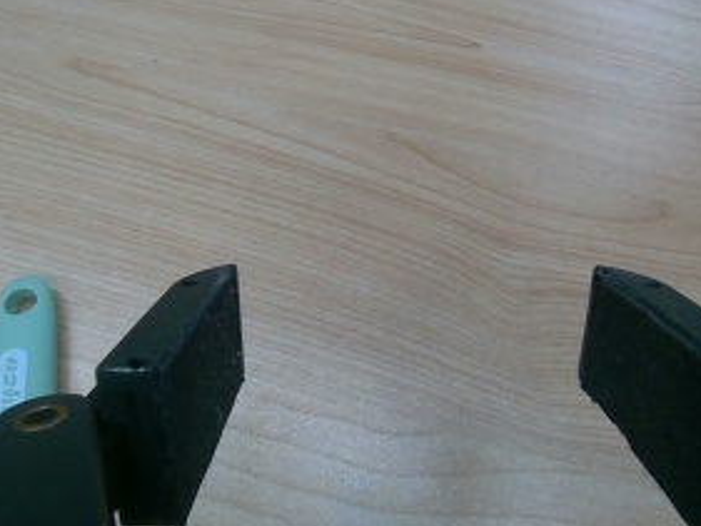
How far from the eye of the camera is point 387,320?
15.5 centimetres

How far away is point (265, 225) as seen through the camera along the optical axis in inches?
6.61

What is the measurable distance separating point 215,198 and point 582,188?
12.2cm

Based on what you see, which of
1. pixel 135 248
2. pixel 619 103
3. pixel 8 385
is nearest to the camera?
pixel 8 385

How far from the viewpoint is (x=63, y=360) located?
14.4 centimetres

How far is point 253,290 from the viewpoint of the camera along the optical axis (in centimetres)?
15.7

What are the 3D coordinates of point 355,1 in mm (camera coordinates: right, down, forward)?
(2, -107, 222)

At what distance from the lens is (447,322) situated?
15.6cm

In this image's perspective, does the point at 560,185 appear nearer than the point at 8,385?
No

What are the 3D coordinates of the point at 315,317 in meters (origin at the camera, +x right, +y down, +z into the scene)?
(-0.010, 0.016, 0.154)

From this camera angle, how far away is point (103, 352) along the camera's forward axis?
146mm

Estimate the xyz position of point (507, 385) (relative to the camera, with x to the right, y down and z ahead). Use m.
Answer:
(0.043, 0.034, 0.148)

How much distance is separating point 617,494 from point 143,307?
13.5cm

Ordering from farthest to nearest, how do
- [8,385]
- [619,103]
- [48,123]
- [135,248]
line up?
[619,103]
[48,123]
[135,248]
[8,385]

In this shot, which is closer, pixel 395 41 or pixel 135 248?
pixel 135 248

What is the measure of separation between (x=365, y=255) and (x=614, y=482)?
91 millimetres

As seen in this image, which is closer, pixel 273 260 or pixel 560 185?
pixel 273 260

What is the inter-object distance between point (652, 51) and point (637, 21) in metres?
0.019

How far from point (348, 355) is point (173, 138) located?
0.094 m

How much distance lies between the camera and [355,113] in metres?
0.192

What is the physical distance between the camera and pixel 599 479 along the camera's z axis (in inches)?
5.39

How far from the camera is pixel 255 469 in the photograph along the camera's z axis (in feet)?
0.439

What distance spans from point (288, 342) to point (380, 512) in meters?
0.050
